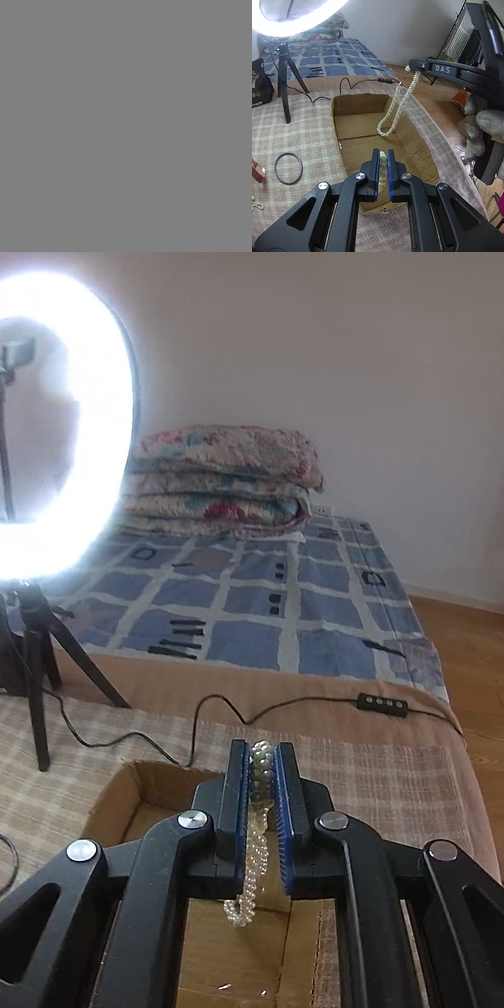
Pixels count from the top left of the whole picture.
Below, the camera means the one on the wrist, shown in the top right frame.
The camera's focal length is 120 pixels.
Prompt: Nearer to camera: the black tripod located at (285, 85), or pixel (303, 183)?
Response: pixel (303, 183)

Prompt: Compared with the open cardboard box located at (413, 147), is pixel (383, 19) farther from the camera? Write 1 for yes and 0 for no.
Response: 1

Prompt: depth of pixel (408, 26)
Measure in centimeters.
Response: 122.4

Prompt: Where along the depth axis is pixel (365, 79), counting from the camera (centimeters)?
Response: 47.8

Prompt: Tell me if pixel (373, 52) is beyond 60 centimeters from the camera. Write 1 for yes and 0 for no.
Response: 1

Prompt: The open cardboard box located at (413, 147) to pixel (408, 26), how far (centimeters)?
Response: 176.6

